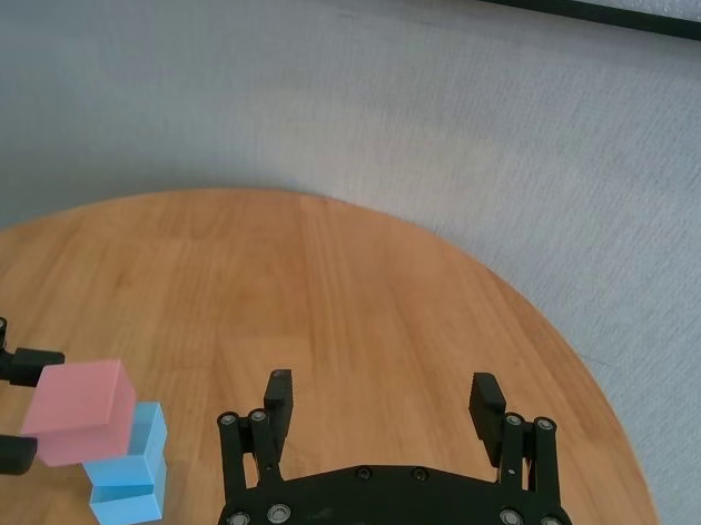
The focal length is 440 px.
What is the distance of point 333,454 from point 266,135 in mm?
391

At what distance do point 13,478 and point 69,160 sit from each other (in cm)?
57.2

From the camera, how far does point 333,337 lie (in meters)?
0.365

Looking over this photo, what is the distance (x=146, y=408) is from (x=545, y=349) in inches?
12.47

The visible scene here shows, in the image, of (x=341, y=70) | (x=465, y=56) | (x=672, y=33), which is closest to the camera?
(x=672, y=33)

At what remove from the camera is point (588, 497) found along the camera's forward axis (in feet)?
0.914

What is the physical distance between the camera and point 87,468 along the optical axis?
0.211m

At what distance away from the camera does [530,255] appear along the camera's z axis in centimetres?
49.8

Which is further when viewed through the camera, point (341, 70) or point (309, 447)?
point (341, 70)

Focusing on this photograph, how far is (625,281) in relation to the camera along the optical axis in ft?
1.556

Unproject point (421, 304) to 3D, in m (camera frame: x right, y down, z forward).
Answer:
(0.066, 0.039, 0.412)

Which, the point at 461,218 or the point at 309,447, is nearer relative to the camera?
the point at 309,447

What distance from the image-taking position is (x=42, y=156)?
2.285 ft

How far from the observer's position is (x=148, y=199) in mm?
501

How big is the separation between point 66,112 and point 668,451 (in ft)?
3.134

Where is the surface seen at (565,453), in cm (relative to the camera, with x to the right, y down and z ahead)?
(15.0, 13.3, 30.2)

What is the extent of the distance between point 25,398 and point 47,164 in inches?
21.80

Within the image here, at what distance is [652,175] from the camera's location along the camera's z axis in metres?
0.411

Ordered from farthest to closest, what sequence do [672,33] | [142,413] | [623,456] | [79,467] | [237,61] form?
[237,61] > [672,33] > [623,456] > [79,467] > [142,413]

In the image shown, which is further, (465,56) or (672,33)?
(465,56)

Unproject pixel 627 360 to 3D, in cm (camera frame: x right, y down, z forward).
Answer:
(33.4, 11.9, 52.4)

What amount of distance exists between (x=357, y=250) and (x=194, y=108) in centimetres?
28.9

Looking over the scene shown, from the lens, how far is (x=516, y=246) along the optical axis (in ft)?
1.636
